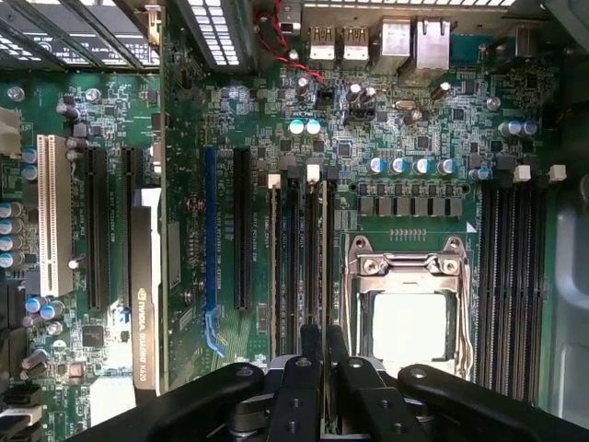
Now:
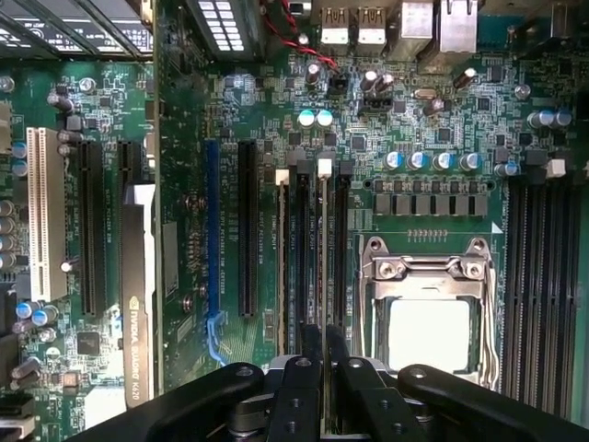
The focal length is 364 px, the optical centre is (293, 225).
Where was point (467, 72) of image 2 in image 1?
[443, 85]
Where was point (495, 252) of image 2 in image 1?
[470, 250]
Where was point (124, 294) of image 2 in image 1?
[133, 286]
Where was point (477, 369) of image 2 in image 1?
[453, 357]
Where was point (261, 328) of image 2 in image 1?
[255, 320]
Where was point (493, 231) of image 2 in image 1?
[468, 230]
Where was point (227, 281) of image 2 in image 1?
[223, 277]
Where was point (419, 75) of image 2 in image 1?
[399, 87]
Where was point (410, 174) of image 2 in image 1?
[392, 178]
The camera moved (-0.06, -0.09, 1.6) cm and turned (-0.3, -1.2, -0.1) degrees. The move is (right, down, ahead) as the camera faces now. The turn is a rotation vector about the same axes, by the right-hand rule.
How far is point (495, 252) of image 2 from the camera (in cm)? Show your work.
Same point in image 1: (470, 250)
Lens distortion: small
With the camera's turn undone = (470, 250) rotated by (0.3, 1.2, 0.1) degrees = (479, 249)
Disparity in x = 479 − 495 = -16 px
Pixels from centre = 479 − 293 = 186 px
Depth = (focal length × move right − pixels from centre × move ahead) / disparity = (364 × (-0.06) − 186 × 1.6) / (-16) = (-21.84 − 297.6) / (-16) = -319.44 / (-16) = 20.0 cm
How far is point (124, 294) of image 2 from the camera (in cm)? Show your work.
Same point in image 1: (133, 286)
Lens distortion: small
With the camera's turn undone = (133, 286) rotated by (0.3, 1.2, 0.1) degrees = (142, 283)
Disparity in x = 142 − 124 = 18 px
Pixels from centre = 142 − 293 = -151 px
Depth = (focal length × move right − pixels from centre × move ahead) / disparity = (364 × (-0.06) − (-151) × 1.6) / 18 = (-21.84 − (-241.6)) / 18 = 219.76 / 18 = 12.2 cm
